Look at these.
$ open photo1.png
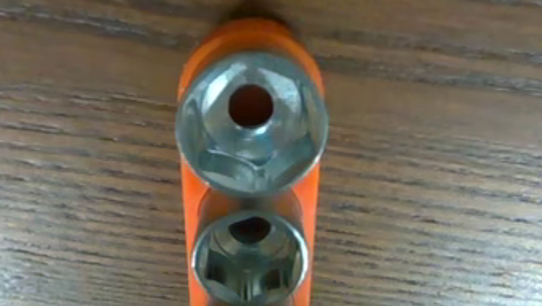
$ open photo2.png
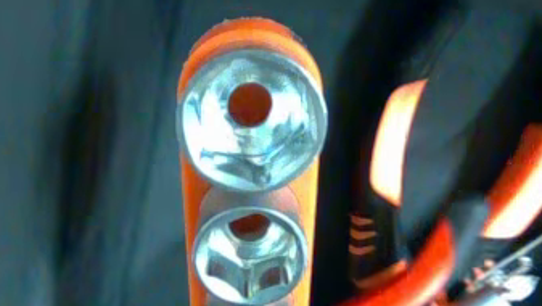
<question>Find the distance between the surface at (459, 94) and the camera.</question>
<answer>about 0.171 m</answer>
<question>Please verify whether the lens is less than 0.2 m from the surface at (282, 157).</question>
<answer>yes</answer>
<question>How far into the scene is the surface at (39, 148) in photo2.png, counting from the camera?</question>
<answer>about 0.168 m</answer>
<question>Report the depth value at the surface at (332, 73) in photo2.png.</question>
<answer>about 0.167 m</answer>
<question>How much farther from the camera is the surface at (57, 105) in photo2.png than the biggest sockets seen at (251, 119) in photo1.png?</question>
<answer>0.099 m</answer>
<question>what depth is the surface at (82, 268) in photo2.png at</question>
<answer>about 0.178 m</answer>
